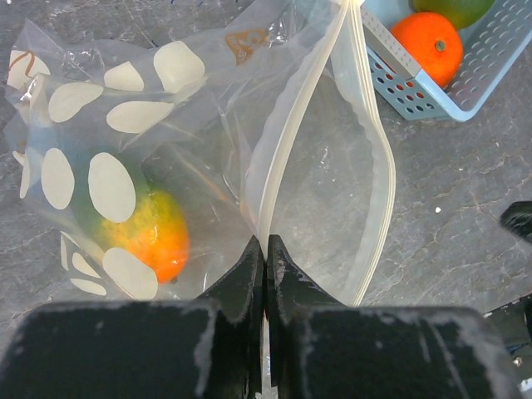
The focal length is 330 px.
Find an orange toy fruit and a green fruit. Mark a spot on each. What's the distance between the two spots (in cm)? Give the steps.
Orange toy fruit: at (427, 35), depth: about 28.8 cm
Green fruit: at (462, 12), depth: about 30.0 cm
Offset in the image plane: about 4.8 cm
Depth offset = 30.0 - 28.8 = 1.2 cm
Total distance = sqrt(offset in the image plane^2 + depth offset^2) = sqrt(4.8^2 + 1.2^2) = 4.9 cm
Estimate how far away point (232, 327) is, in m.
0.04
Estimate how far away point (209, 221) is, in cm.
30.0
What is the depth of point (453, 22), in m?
0.31
